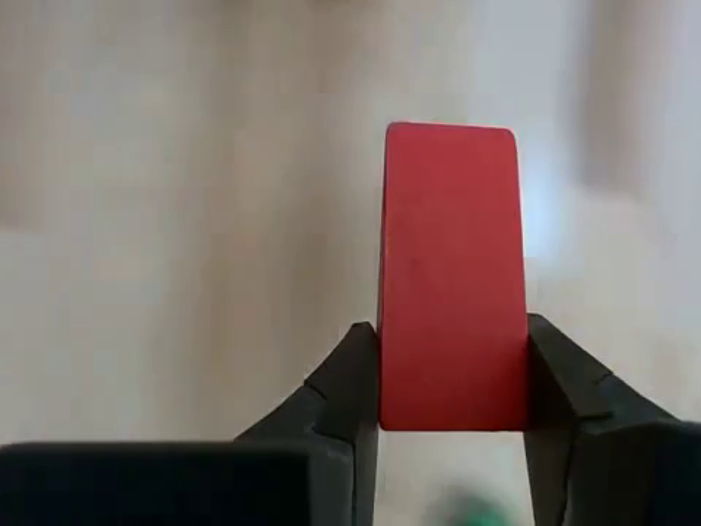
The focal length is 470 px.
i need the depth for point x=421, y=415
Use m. 0.090
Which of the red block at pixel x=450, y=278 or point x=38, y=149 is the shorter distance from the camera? red block at pixel x=450, y=278
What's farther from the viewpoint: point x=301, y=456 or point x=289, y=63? point x=289, y=63
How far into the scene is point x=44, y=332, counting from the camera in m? 0.244
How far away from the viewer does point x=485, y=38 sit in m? 0.207
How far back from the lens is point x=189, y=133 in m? 0.228
